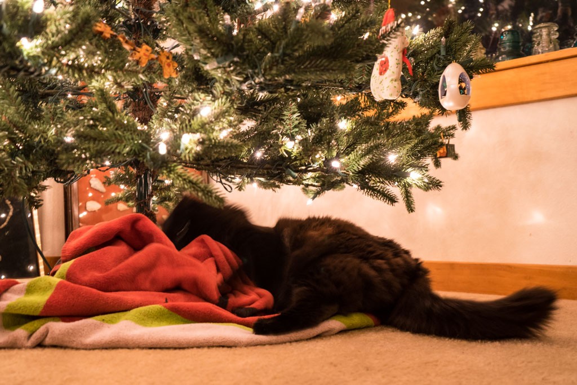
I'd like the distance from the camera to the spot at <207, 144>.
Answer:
Around 92.0 centimetres.
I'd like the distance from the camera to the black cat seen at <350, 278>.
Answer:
Around 105.1 centimetres.
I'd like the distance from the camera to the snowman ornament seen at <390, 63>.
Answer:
Around 104.0 centimetres.
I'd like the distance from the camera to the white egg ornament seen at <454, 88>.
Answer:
Around 105.0 centimetres.
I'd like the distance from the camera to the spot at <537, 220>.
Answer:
Around 148.1 centimetres.
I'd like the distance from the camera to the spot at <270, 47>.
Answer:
Around 84.9 centimetres.
